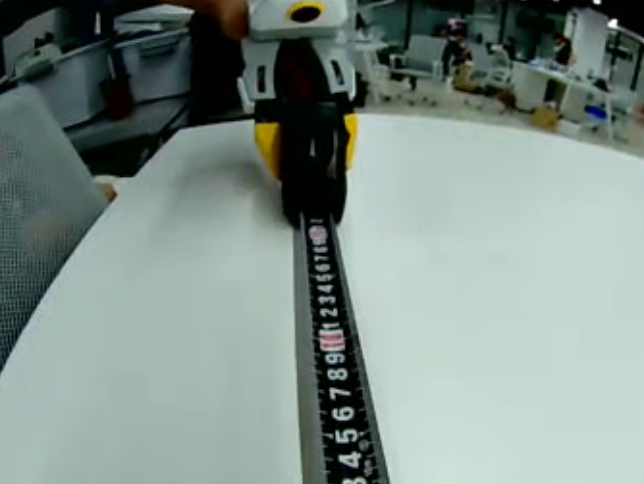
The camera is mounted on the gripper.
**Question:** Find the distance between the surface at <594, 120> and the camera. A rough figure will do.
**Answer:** 392 centimeters

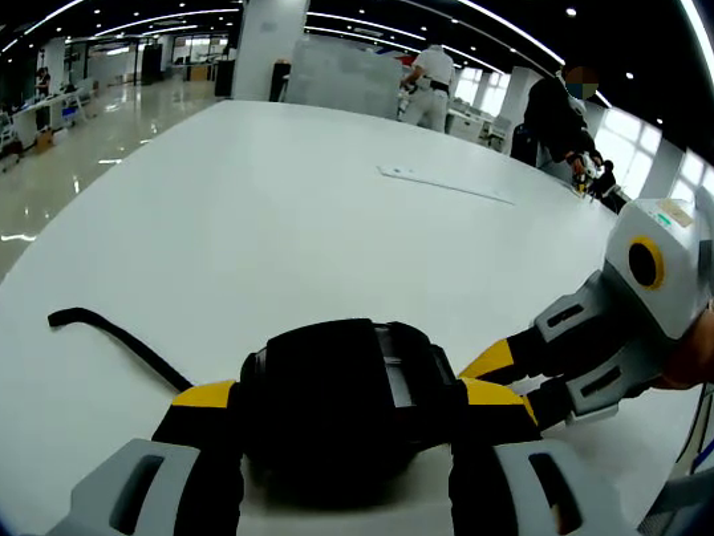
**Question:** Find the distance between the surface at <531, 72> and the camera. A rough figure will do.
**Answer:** 388 centimeters

